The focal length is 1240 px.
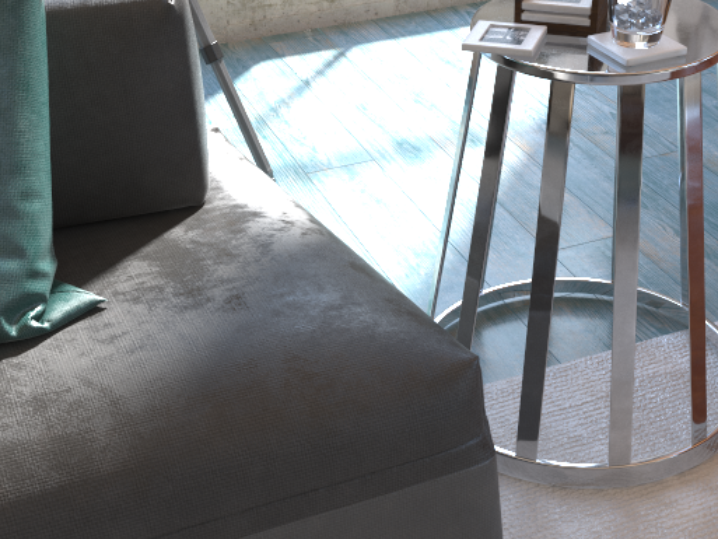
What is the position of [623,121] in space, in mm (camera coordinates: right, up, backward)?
(341, 191, -1594)

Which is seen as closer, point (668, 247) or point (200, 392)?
point (200, 392)

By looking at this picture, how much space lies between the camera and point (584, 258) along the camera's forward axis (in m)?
2.37

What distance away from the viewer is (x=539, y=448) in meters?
1.88

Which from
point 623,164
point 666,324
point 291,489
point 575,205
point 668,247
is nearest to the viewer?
point 291,489

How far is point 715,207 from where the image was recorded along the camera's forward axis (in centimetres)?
252

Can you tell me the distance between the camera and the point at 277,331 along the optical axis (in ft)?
4.93

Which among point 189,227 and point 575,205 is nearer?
point 189,227

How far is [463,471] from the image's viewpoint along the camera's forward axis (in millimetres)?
1504

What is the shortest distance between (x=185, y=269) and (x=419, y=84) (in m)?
1.60

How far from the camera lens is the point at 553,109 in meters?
1.61

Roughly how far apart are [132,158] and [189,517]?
1.87ft

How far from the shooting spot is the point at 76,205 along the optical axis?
5.75 feet

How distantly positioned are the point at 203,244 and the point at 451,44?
1.81 meters

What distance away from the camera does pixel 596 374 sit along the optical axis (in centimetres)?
203

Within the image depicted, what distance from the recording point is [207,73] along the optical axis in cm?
323

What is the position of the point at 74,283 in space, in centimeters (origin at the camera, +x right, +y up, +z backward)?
(-36, -2, -161)

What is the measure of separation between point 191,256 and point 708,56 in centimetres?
73

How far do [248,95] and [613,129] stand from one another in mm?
898

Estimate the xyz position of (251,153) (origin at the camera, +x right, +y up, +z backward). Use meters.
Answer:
(-0.22, 0.24, -2.63)

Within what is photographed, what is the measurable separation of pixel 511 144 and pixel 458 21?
0.80 m

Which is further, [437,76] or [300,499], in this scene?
[437,76]

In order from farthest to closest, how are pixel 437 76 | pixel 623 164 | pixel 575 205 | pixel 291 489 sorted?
pixel 437 76
pixel 575 205
pixel 623 164
pixel 291 489
